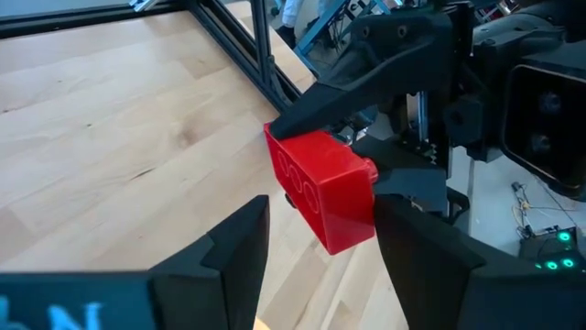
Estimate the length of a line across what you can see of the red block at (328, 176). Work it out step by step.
True size ≈ 5.2 cm
Endpoints: (299, 135), (371, 236)
Size in pixels = √((371 - 299)² + (236 - 135)²) = 124 px
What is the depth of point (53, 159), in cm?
33.7
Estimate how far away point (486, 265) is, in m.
0.060
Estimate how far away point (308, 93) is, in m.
0.141
